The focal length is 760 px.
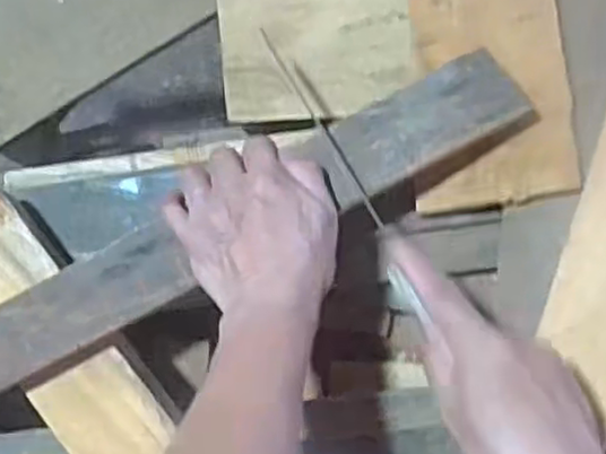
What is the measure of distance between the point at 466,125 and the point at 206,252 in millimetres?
168

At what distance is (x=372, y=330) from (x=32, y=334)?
0.244 meters

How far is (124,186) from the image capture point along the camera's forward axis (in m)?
0.527

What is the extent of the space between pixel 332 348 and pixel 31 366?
0.221 metres

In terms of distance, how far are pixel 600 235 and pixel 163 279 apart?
25.5cm

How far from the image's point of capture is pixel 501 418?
0.352 meters

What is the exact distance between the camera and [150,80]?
119.8 cm

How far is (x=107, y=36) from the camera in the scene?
1.892ft

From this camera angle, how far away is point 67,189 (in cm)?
52.0

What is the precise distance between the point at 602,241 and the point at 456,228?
0.092m

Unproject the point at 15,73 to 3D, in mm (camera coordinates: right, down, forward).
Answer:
(-219, -116, 565)

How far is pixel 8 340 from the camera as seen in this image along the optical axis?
44.3 cm

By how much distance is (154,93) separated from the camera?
3.951 feet

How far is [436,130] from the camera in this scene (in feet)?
1.565

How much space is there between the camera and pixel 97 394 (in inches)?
18.44

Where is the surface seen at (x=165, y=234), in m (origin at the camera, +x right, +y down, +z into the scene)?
(-0.087, 0.005, 0.475)

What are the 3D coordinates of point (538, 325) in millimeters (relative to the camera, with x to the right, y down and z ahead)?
(137, 61, 483)
